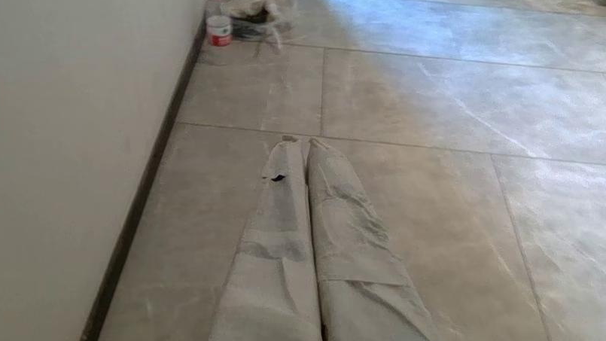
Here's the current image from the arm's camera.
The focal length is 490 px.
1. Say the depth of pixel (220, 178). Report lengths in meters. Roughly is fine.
Roughly 1.09 m
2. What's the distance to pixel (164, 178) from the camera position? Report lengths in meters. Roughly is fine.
Roughly 1.07 m
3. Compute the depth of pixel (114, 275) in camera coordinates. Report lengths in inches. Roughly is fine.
Roughly 34 in
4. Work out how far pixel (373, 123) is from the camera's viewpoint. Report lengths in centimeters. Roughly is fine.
Roughly 127 cm
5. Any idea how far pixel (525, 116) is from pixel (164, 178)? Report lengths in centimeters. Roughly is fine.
Roughly 95 cm
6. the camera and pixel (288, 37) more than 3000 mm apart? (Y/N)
N
